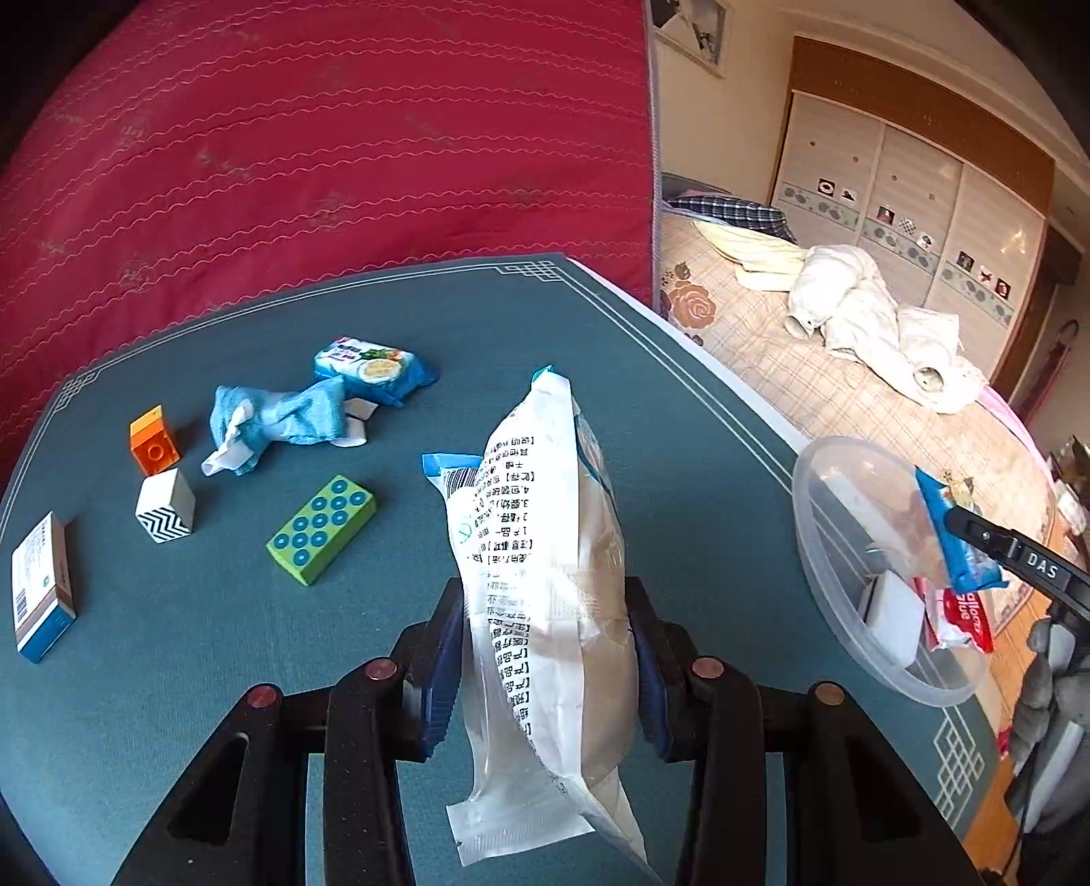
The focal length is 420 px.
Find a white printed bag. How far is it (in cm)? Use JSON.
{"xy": [546, 578], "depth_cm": 9.3}
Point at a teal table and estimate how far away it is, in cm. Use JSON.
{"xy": [648, 409], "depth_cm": 31.7}
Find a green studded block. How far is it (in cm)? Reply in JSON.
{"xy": [320, 527], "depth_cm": 19.3}
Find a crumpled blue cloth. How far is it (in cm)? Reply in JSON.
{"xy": [280, 420], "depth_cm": 22.2}
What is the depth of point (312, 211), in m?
0.433
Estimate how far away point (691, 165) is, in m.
1.797
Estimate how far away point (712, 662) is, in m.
0.080
